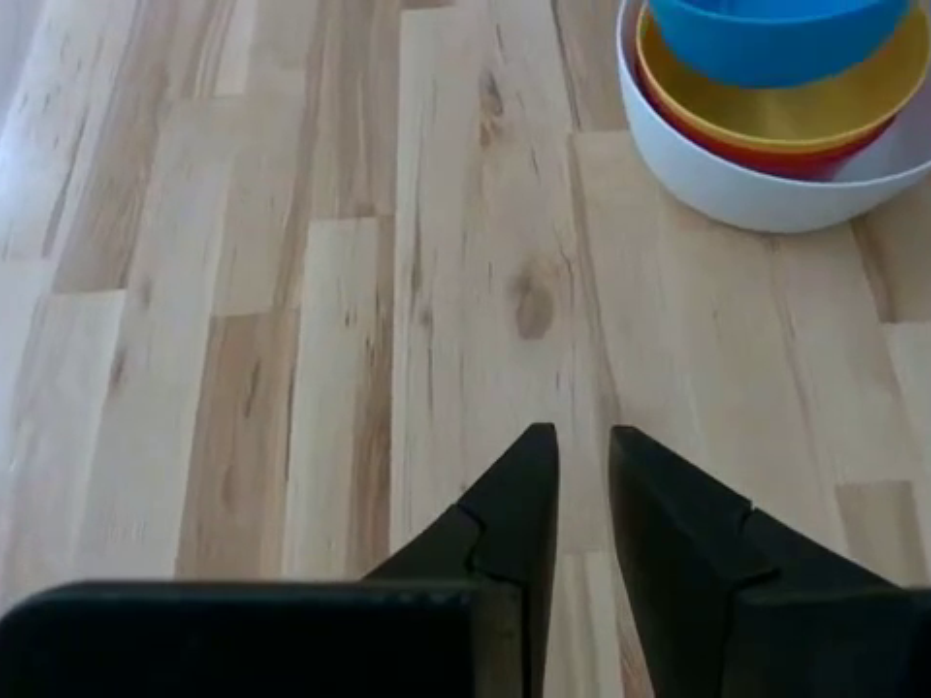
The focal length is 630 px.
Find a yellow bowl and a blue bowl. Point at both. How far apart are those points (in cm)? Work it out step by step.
Yellow bowl: at (813, 117), depth ~ 27.2 cm
Blue bowl: at (751, 41), depth ~ 22.9 cm
Offset in the image plane ~ 4.4 cm
Depth offset = 27.2 - 22.9 = 4.3 cm
Straight-line distance = sqrt(offset in the image plane**2 + depth offset**2) = sqrt(4.4**2 + 4.3**2) = 6.2 cm
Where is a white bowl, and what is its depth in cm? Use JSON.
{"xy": [761, 202], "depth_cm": 26.2}
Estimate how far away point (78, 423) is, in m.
0.280
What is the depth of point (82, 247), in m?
0.316
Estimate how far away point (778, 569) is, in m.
0.060
